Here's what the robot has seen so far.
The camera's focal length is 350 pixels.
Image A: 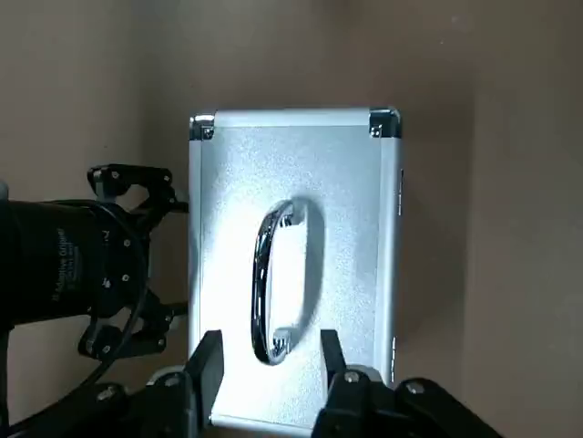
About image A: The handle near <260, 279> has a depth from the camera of 214 millimeters.
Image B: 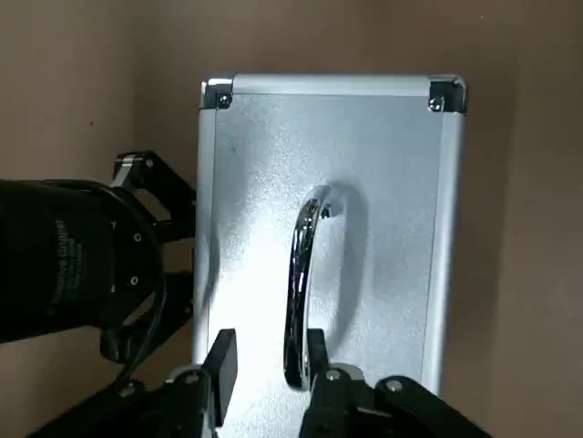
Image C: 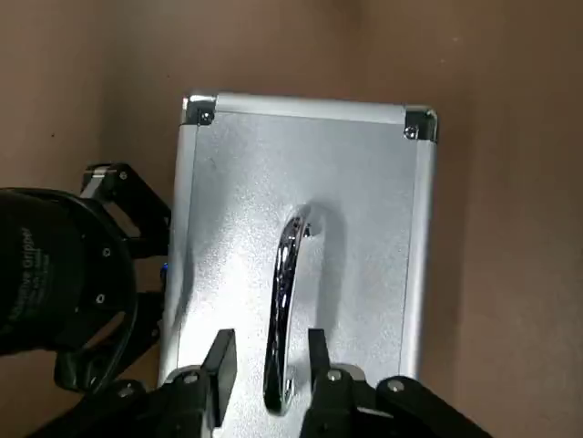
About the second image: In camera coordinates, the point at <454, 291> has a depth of 349 millimeters.
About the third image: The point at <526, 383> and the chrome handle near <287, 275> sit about 335 millimeters from each other.
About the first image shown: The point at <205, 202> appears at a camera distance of 269 millimeters.
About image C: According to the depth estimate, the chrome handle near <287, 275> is 166 millimeters from the camera.
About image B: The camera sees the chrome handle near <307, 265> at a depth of 168 millimeters.
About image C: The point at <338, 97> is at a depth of 368 millimeters.
